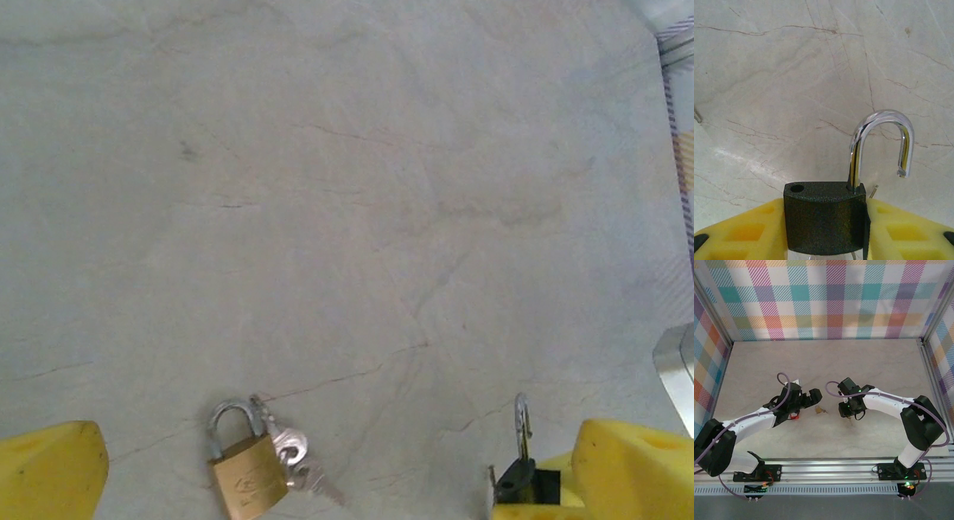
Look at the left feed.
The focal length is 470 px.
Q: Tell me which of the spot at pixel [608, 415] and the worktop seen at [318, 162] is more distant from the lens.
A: The spot at pixel [608, 415]
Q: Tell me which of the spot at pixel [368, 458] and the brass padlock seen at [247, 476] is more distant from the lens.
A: The spot at pixel [368, 458]
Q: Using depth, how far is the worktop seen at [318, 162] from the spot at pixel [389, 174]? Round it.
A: 5 cm
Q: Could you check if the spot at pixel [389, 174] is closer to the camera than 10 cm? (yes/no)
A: No
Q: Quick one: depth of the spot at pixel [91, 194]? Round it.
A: 16 cm
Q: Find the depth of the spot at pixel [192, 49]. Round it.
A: 19 cm
